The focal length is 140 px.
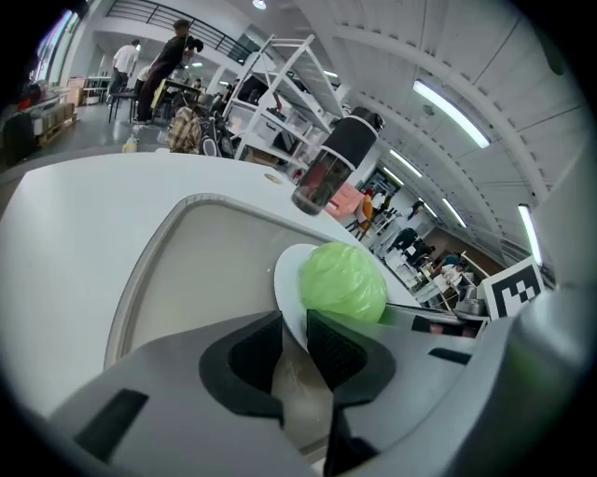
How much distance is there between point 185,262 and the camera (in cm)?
9.6

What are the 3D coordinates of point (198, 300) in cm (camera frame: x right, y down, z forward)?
(-7.0, 4.3, 8.4)

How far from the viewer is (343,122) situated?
220mm

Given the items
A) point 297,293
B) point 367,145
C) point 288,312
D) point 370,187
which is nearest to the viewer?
point 288,312

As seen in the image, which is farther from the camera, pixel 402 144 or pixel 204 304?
pixel 402 144

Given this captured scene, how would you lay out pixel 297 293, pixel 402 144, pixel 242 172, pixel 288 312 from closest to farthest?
pixel 288 312 → pixel 297 293 → pixel 242 172 → pixel 402 144

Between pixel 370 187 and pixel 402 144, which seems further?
pixel 370 187

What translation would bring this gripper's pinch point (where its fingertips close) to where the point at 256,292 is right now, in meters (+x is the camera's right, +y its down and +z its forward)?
(-0.044, -0.008, 0.006)

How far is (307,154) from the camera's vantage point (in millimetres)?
2604

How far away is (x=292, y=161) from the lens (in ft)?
7.14

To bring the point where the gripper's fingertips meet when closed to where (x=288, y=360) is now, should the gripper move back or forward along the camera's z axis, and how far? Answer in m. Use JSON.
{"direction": "back", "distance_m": 0.022}

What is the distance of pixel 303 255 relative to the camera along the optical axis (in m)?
0.18

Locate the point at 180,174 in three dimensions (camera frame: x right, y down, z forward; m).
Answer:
(-0.177, -0.099, 0.167)

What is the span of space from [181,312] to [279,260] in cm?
10.4

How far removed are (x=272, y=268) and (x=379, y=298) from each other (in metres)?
0.11

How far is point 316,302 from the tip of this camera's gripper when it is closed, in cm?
1.7

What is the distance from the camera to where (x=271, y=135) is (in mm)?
1480

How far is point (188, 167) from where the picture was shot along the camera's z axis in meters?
0.19

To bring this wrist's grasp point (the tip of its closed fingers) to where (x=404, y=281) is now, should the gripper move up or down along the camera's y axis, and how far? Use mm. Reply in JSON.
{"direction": "down", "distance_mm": 940}

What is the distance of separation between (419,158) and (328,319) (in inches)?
195.43

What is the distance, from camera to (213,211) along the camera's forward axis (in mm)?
154

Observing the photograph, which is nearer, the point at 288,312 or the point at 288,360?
the point at 288,360

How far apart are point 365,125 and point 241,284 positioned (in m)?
0.32

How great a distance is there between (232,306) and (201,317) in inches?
0.97

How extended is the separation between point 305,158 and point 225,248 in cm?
305.2

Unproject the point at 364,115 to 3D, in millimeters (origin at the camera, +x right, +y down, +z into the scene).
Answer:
(127, -237, 200)

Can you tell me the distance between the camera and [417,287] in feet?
8.76
